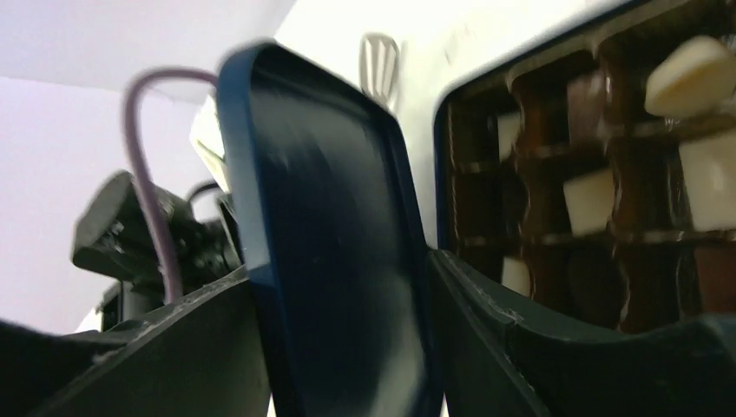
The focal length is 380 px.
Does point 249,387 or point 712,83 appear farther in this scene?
point 712,83

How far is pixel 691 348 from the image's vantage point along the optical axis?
0.035 m

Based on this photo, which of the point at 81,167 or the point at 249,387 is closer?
the point at 249,387

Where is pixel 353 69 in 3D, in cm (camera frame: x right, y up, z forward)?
(-1.3, 15.8, 43.2)

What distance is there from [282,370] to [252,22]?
0.728 m

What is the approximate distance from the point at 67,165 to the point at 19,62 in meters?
0.212

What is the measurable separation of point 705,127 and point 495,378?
0.139m

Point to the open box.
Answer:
(443,165)

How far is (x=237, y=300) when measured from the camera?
0.096 meters

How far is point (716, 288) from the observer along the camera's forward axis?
0.448ft

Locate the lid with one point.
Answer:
(338,261)

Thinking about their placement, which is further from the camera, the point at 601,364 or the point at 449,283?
the point at 449,283

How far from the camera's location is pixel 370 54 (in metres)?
0.340

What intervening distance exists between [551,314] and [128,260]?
0.271 m

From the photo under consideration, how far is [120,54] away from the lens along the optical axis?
746mm

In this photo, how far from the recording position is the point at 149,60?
77.8 cm

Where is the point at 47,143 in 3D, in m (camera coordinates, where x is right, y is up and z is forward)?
(-0.687, 0.139, 0.802)

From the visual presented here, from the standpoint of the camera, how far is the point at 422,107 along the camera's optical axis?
32.9cm

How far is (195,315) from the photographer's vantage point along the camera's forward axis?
0.081 meters
